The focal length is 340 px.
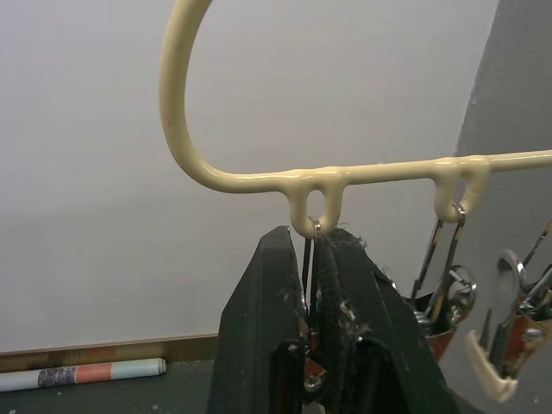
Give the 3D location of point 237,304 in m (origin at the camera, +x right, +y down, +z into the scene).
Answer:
(-0.007, 0.020, 0.069)

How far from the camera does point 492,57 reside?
0.74 metres

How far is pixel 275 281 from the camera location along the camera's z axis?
0.231ft

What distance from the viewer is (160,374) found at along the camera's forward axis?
94.4cm

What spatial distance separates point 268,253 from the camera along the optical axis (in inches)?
3.14

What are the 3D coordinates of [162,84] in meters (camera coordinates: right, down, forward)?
(-0.023, -0.025, 0.071)

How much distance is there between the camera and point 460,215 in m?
0.11

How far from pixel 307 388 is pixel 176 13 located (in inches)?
3.18

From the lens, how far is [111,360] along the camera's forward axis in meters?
0.96

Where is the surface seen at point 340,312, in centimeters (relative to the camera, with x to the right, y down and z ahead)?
(1.3, 2.1, 6.4)

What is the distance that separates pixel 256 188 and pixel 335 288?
34mm

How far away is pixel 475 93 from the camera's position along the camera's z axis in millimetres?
784

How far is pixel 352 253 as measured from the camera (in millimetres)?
79

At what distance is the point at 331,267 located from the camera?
76mm
